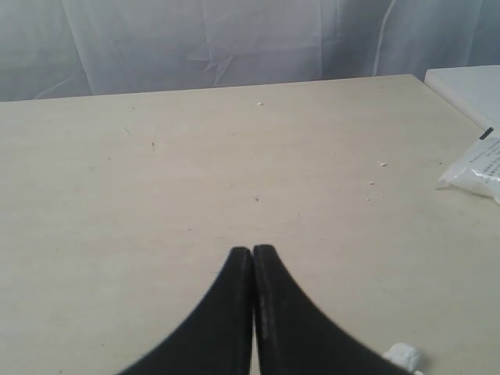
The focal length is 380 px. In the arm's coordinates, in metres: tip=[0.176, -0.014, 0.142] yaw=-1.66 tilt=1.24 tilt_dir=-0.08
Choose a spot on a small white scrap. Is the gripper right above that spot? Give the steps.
Small white scrap: at (402, 357)
Where the gripper would land: below the image
Gap right in the image: about 0.102 m
Gap up in the image: about 0.049 m
Image right, in the arm's axes = (cos(yaw), sin(yaw)) = (cos(-1.66), sin(-1.66)) = (-0.089, -0.996)
Image up, in the arm's axes = (-sin(yaw), cos(yaw)) = (0.996, -0.089)
Move = gap right * image right + gap up * image up = 0.102 * (-0.089, -0.996) + 0.049 * (0.996, -0.089) = (0.040, -0.106) m
New position = tip + move = (0.176, -0.014) + (0.040, -0.106) = (0.216, -0.120) m
Length of the move = sqrt(0.040^2 + (-0.106)^2) = 0.113 m
Lined up (within 0.02 m)? 0.113 >= 0.02, so no
